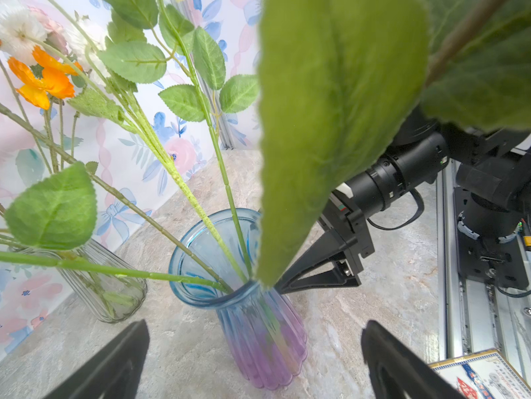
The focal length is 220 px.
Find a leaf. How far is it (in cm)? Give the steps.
Position in the image: (52, 213)
Edge pixels: (14, 236), (95, 195)
Size in the image = √((95 - 14)² + (236 - 195)²) = 91 px
Physical size ≈ 4.2 cm
Depth = focal length × physical size / size in the image = 220 × 4.2 / 91 = 10.2 cm
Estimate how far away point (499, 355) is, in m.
0.248
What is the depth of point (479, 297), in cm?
30.9
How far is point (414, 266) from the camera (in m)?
0.362
